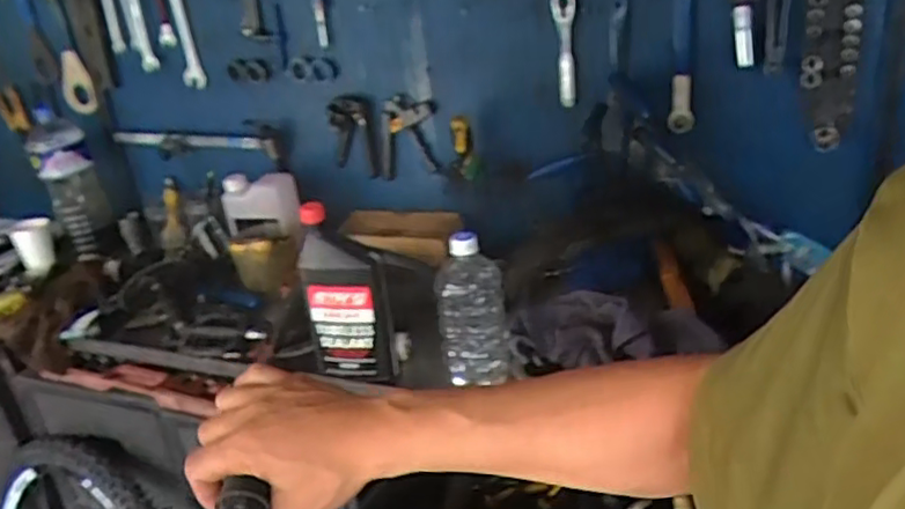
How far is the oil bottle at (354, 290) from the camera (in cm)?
98.2
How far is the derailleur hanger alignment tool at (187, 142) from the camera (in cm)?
142.5
